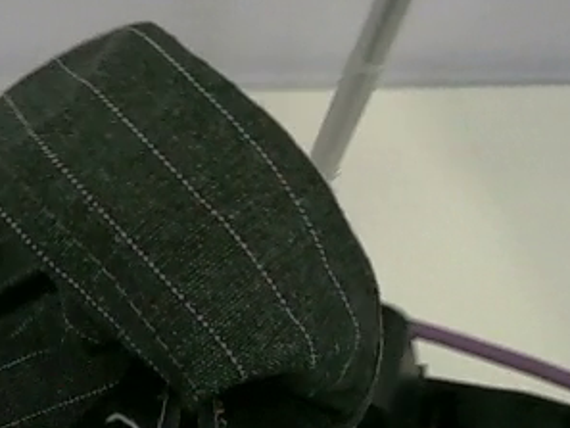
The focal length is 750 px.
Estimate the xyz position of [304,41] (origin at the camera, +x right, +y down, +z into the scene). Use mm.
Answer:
(19, -185, 820)

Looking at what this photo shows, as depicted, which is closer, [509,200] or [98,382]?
[98,382]

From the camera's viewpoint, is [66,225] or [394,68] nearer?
[66,225]

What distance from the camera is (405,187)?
0.791 metres

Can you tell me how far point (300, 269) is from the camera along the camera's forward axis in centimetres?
11.0

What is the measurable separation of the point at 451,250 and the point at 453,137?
0.520 ft

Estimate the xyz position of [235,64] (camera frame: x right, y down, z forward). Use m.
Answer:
(-0.056, -0.162, 0.820)

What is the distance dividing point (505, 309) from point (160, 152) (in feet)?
2.159

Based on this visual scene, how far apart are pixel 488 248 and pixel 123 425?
0.708 metres

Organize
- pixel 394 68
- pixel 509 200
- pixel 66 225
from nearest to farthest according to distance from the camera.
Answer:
1. pixel 66 225
2. pixel 509 200
3. pixel 394 68

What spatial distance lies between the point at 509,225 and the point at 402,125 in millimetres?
158

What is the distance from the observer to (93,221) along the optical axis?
0.346 ft

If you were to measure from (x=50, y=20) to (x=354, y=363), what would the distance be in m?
0.677

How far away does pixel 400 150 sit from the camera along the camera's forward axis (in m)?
0.822

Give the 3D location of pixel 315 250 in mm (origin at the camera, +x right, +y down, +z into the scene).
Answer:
(4, 5, 112)

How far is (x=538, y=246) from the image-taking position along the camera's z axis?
779 mm

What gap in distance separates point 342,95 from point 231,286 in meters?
0.415

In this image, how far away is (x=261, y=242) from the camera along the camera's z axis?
0.108 m

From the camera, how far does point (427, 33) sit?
33.69 inches

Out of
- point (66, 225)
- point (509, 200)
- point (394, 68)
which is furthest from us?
point (394, 68)

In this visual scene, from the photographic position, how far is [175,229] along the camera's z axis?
4.18 inches

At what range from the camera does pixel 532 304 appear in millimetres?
732
